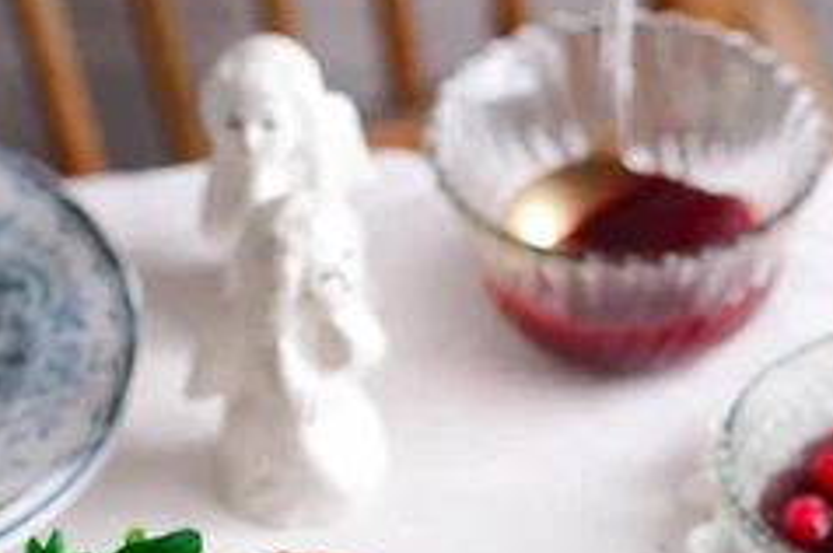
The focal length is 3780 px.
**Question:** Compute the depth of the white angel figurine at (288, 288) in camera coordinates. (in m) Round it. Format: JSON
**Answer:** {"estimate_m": 1.3}

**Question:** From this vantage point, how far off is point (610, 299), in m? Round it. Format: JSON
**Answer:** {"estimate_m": 1.4}

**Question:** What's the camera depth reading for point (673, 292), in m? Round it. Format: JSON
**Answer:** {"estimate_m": 1.4}

